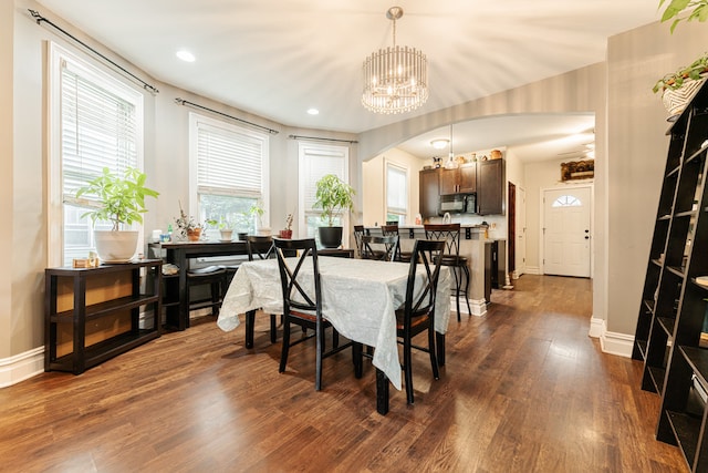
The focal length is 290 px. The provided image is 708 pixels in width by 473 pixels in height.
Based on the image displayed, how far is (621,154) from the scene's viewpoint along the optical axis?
7.88ft

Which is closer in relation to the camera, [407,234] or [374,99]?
[374,99]

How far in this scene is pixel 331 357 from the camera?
2.35 metres

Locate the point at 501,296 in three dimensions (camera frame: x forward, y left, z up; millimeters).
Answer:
(4629, -2358, -954)

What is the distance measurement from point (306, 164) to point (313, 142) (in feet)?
1.28

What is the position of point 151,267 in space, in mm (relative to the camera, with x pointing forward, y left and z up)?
(2871, 2010, -307)

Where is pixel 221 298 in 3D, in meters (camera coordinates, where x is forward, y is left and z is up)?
(3.56, 1.63, -0.76)

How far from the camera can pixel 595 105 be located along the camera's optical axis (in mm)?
2830

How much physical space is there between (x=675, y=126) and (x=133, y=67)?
4.50 meters

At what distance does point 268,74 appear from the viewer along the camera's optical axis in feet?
10.4

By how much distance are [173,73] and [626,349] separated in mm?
5009

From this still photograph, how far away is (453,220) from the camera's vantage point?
6.51 m

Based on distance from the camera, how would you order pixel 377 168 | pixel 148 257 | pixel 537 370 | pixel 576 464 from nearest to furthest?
pixel 576 464
pixel 537 370
pixel 148 257
pixel 377 168

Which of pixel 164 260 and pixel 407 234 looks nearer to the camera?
pixel 164 260

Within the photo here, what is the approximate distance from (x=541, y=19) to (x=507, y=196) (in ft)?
12.7

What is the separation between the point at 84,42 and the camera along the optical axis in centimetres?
247

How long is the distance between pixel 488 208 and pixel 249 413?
543 cm

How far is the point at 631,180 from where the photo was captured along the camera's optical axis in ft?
7.75

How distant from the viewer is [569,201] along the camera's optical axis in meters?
6.61

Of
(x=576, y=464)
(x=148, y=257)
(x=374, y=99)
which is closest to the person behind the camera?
(x=576, y=464)

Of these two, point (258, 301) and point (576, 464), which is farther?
point (258, 301)

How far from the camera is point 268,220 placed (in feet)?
14.3

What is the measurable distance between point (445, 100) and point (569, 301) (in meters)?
3.37
